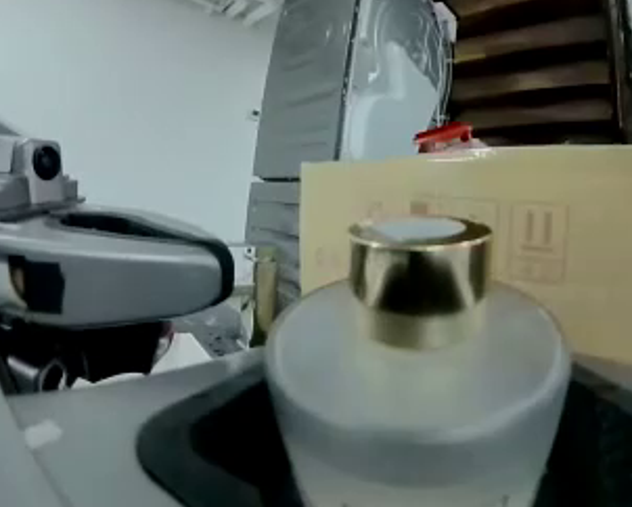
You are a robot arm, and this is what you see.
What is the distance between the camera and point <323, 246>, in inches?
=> 17.4 in.
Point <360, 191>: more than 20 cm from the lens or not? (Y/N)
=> Y.
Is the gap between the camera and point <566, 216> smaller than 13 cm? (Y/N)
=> N.
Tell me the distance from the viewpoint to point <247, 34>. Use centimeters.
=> 238.6 cm.
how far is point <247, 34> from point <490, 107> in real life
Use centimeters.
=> 209.1 cm.
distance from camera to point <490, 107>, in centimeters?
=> 176.8 cm.
